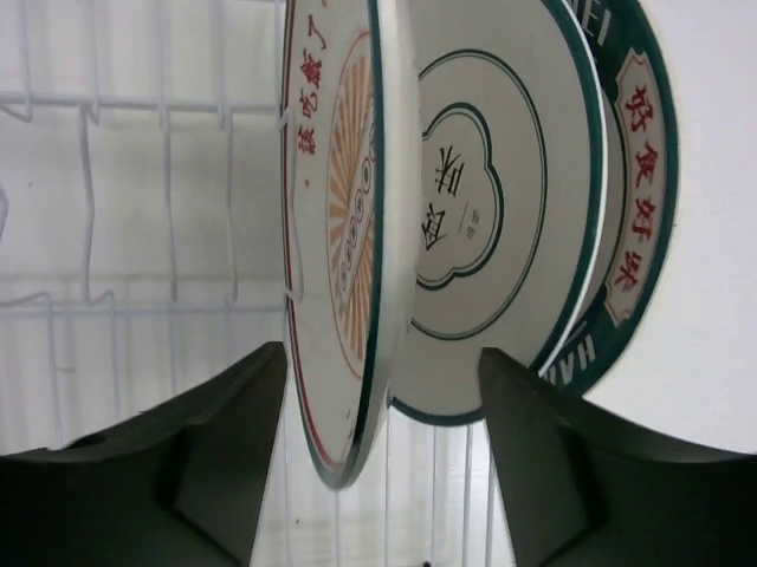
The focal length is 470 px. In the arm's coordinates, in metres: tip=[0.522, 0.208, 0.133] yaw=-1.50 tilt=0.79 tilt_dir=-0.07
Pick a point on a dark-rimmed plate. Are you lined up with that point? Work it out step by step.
Dark-rimmed plate: at (645, 165)
Where the gripper would land if lowered vertically: (348, 306)
Offset right in the picture ≈ 0.076 m
Offset up in the picture ≈ 0.059 m
Picture right, in the arm's axes = (cos(yaw), sin(yaw)) = (cos(-1.50), sin(-1.50)) = (0.071, -0.997)
Picture up, in the arm's axes = (-sin(yaw), cos(yaw)) = (0.997, 0.071)
Move = offset right × picture right + offset up × picture up = 0.076 × (0.071, -0.997) + 0.059 × (0.997, 0.071) = (0.064, -0.072) m
Target = tip + move = (0.522, 0.208) + (0.064, -0.072) = (0.586, 0.136) m
Length of the move = √(0.064² + (-0.072)²) = 0.096 m
Lined up (within 0.02 m)? 0.096 ≥ 0.02, so no
